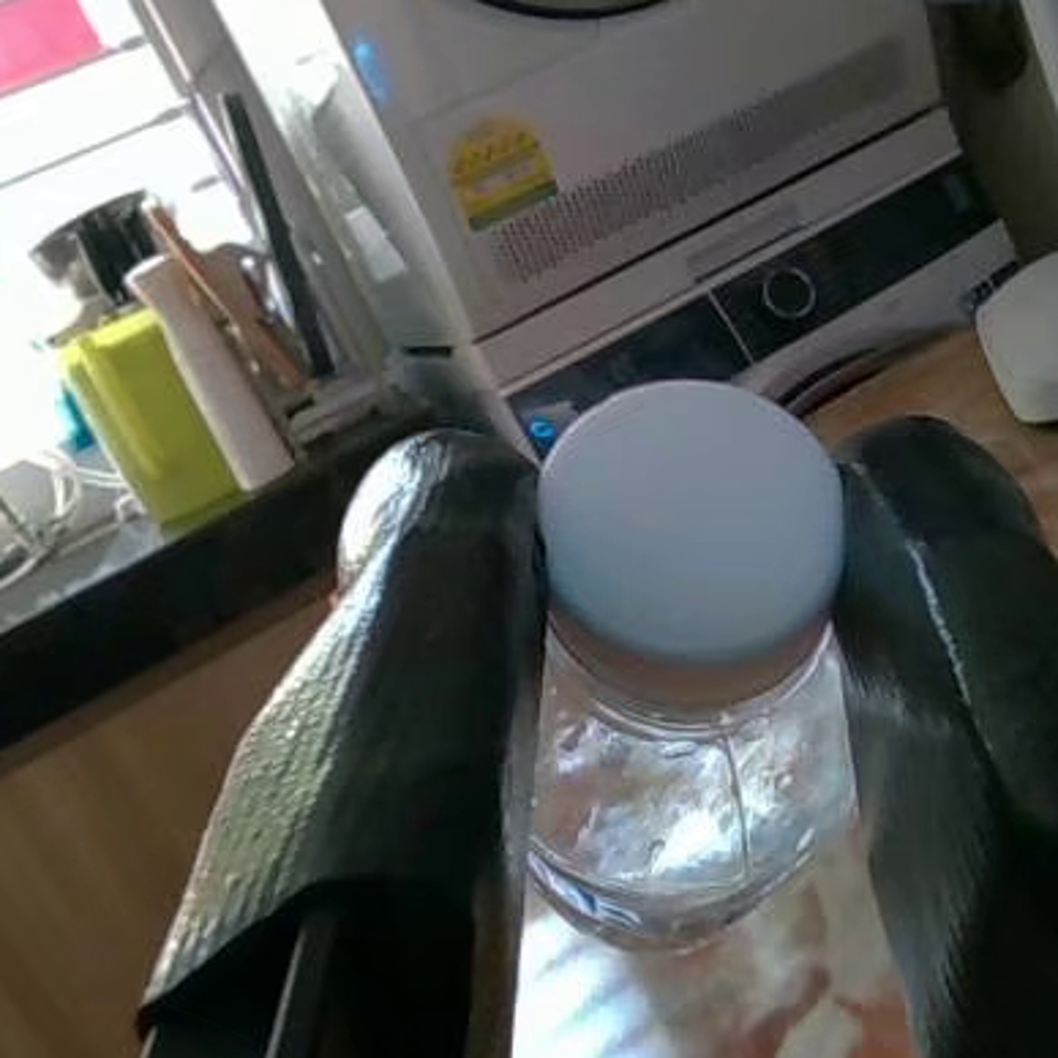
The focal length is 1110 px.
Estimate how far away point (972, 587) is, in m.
0.07
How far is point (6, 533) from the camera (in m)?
1.35
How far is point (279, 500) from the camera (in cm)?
101.2
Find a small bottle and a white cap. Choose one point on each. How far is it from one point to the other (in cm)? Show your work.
Small bottle: pixel (693, 775), depth ~ 11.4 cm
White cap: pixel (688, 497), depth ~ 9.5 cm
Offset in the image plane ~ 3.0 cm
Depth offset = 11.4 - 9.5 = 1.9 cm
Distance = sqrt(offset in the image plane**2 + depth offset**2) = sqrt(3.0**2 + 1.9**2) = 3.6 cm
